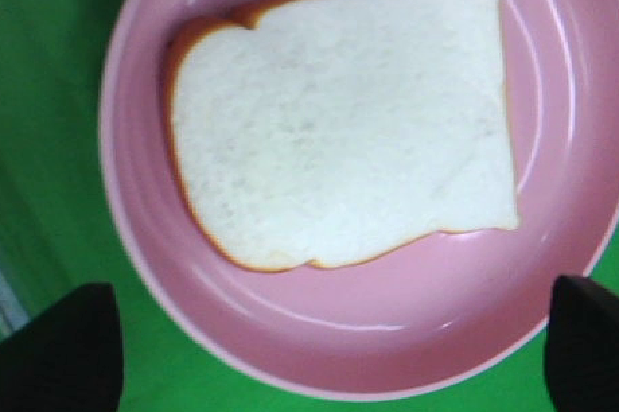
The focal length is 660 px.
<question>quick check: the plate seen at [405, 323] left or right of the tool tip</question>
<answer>Right</answer>
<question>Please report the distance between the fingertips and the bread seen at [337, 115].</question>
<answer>12.0 cm</answer>
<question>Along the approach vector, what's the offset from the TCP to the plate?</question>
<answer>13.3 cm</answer>
